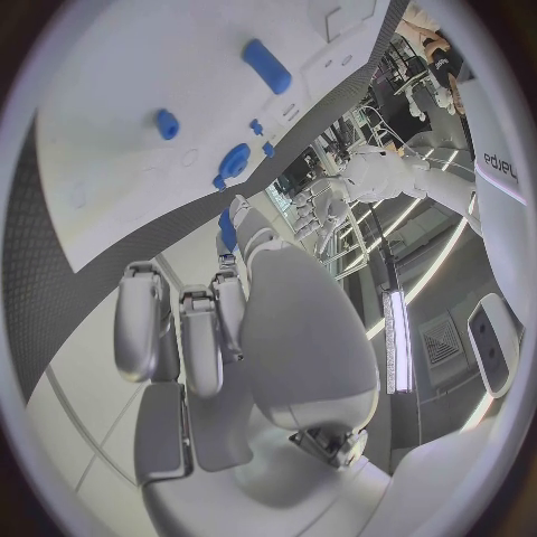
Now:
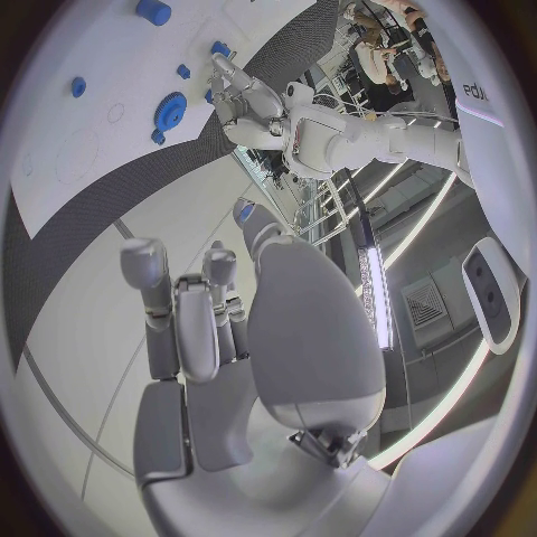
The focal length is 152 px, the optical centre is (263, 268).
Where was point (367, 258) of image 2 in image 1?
[391, 302]
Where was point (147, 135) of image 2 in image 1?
[209, 180]
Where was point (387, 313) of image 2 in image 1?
[408, 355]
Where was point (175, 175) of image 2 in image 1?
[218, 211]
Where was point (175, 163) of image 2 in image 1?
[222, 203]
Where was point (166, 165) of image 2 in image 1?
[215, 204]
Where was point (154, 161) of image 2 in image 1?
[207, 202]
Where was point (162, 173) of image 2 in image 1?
[210, 211]
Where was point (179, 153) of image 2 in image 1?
[228, 194]
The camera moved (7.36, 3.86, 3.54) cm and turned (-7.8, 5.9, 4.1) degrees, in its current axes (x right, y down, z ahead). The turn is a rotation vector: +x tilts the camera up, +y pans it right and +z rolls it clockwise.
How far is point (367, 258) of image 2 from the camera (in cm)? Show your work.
Same point in image 1: (391, 302)
Lens distortion: too large to triangulate
Depth ≈ 59.7 cm
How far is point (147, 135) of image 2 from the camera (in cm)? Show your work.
Same point in image 1: (209, 180)
Lens distortion: too large to triangulate
Depth ≈ 17.5 cm
